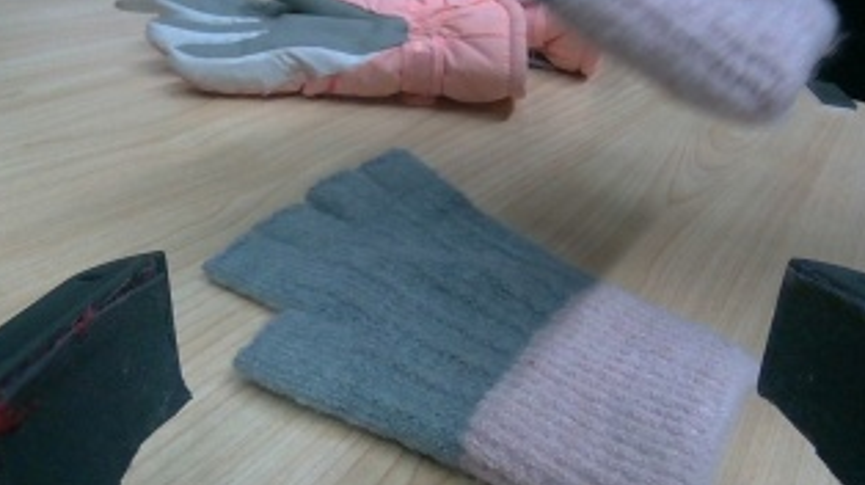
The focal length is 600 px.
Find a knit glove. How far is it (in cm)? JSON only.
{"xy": [444, 337], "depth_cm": 17.0}
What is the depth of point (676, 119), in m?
0.347
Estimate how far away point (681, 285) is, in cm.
21.7
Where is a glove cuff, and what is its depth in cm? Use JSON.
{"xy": [596, 428], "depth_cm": 14.2}
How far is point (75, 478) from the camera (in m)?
0.066
